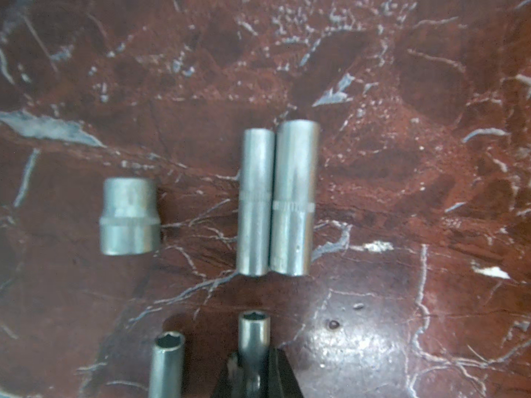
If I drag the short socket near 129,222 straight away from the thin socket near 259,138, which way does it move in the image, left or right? Left
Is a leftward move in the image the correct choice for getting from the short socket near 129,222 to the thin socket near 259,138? No
